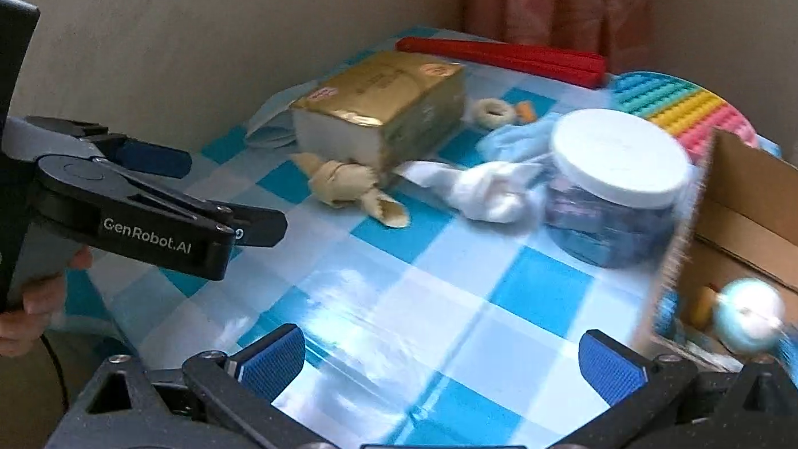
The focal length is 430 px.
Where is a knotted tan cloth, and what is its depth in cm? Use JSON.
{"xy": [338, 184], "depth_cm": 31.3}
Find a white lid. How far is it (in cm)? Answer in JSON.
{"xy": [615, 155], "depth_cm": 26.1}
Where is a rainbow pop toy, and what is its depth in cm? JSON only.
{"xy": [688, 111], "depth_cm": 44.3}
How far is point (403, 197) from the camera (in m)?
0.334
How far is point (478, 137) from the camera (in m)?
0.398
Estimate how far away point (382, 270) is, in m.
0.282
